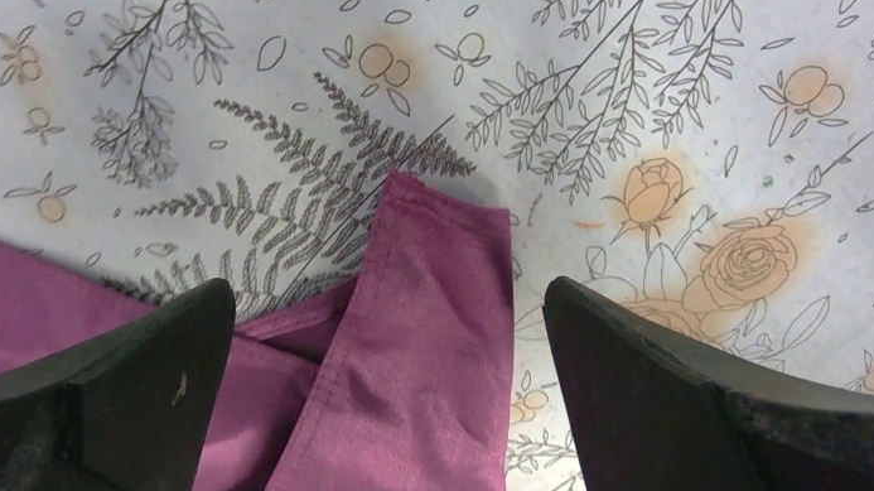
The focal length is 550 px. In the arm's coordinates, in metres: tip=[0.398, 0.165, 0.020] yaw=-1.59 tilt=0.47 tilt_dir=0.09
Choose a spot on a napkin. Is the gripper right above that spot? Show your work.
Napkin: pixel (420, 357)
Spot straight below the gripper: (390, 280)
Offset right in the picture ≈ 0.008 m
Offset up in the picture ≈ -0.026 m
Picture right, in the arm's axes = (cos(yaw), sin(yaw)) = (cos(-1.59), sin(-1.59)) = (-0.019, -1.000)
Picture up, in the arm's axes = (-sin(yaw), cos(yaw)) = (1.000, -0.019)
Move = offset right × picture right + offset up × picture up = 0.008 × (-0.019, -1.000) + (-0.026) × (1.000, -0.019) = (-0.026, -0.008) m
Goal = tip + move = (0.398, 0.165) + (-0.026, -0.008) = (0.372, 0.157) m
Distance to move = √((-0.026)² + (-0.008)²) = 0.027 m
Lined up (within 0.02 m)? 0.027 ≥ 0.02, so no
